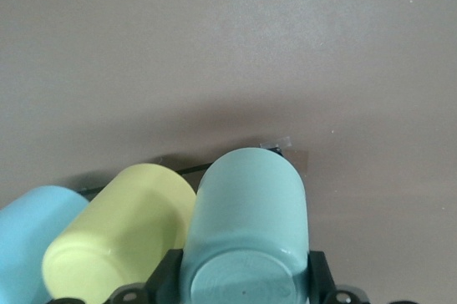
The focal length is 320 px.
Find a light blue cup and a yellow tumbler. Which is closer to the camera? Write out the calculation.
Light blue cup: at (244, 281), depth ≈ 13.4 cm
Yellow tumbler: at (112, 247), depth ≈ 16.4 cm
Depths: 13.4 < 16.4
Answer: light blue cup
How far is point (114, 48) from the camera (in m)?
0.290
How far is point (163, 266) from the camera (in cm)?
13.7
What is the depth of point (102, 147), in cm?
31.2
